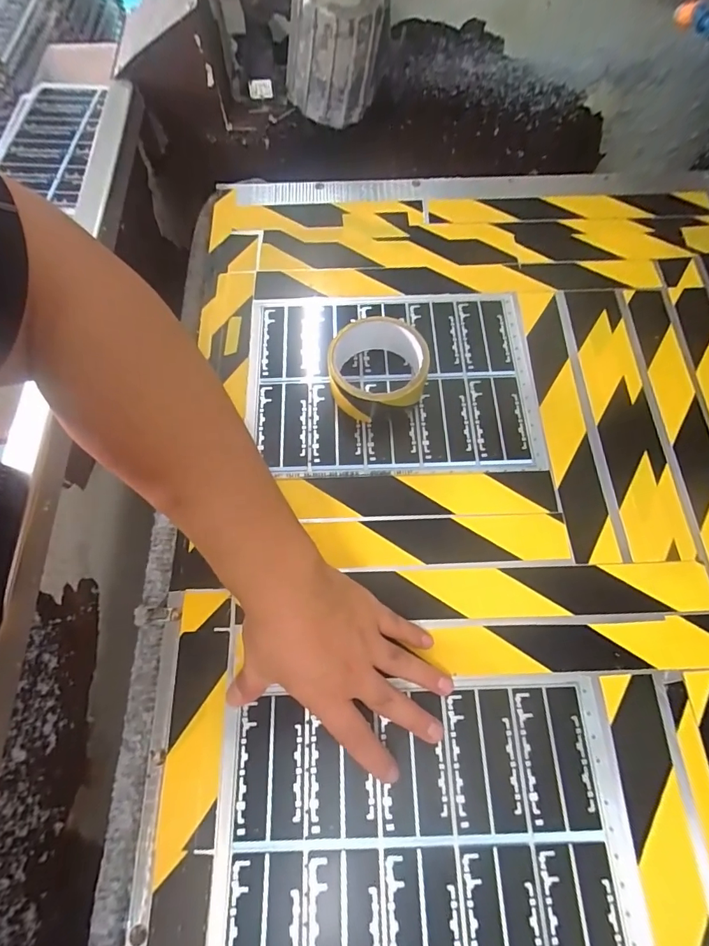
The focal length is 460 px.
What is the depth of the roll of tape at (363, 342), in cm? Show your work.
Edge pixels: (370, 317), (370, 423)
True size ≈ 9.8 cm
Size in pixels = 423 − 317 = 106 px
Depth = focal length × true size / size in pixels = 460 × 9.8 / 106 = 42.5 cm
